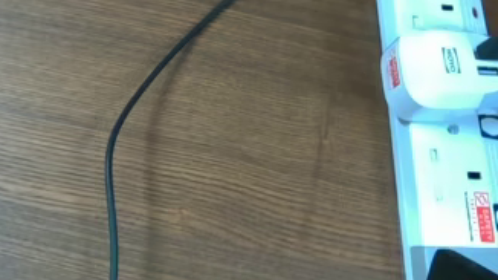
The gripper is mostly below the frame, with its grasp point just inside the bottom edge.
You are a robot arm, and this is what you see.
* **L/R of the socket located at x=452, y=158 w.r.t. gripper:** right
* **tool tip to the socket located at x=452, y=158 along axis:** 0.17 m
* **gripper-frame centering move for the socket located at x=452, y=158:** right: 0.15 m and down: 0.08 m
